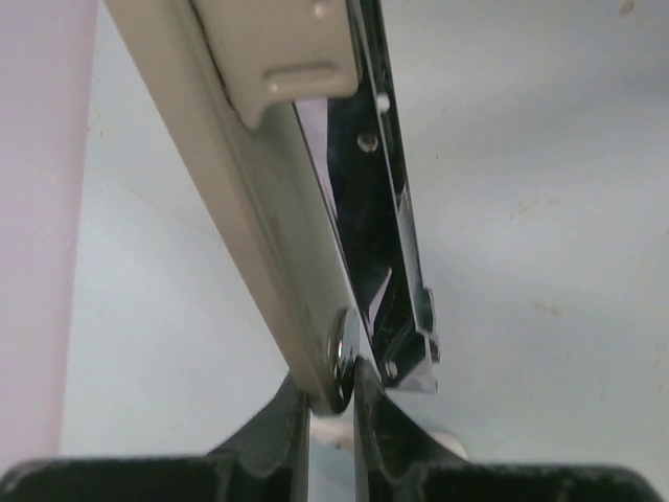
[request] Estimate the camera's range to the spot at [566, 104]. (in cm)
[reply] Roughly 13.8 cm.
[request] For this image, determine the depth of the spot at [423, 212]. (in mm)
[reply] Its depth is about 179 mm.
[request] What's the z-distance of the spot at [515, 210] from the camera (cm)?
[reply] The spot at [515, 210] sits about 15.4 cm away.
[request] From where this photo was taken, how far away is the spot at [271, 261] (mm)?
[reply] Its depth is about 66 mm.
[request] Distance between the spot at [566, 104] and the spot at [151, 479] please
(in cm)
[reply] Estimated: 15.7 cm.
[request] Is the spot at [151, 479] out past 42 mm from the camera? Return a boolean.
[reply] False
